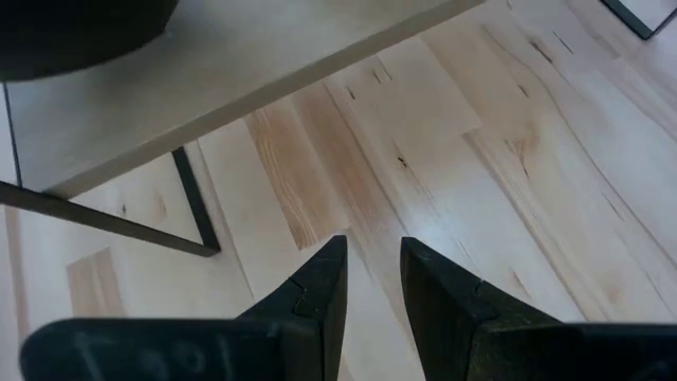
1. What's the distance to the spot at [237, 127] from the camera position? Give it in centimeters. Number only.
29.7
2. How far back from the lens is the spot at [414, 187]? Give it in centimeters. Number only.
26.9
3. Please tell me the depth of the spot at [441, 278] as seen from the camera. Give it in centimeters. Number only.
7.5
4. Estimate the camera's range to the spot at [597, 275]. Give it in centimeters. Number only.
23.9
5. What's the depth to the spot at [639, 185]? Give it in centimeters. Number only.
25.5
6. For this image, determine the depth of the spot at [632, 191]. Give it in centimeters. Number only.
25.4
